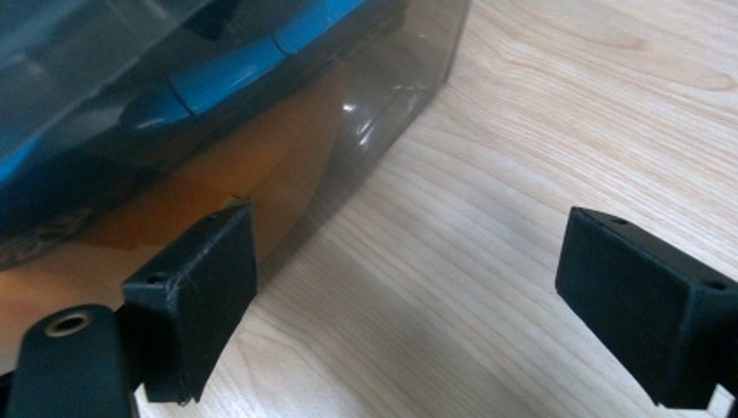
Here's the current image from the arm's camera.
Which sits in front relative to the camera, the point at (258, 337) or the point at (578, 110)? Answer in JSON. -> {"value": "point at (258, 337)"}
What is the true 3D distance from the point at (258, 337) to the point at (578, 110), in centimetres? Answer in JSON. -> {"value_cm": 17.3}
Camera-to-point at (512, 314) range, in centimetres? Answer in JSON. -> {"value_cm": 14.2}
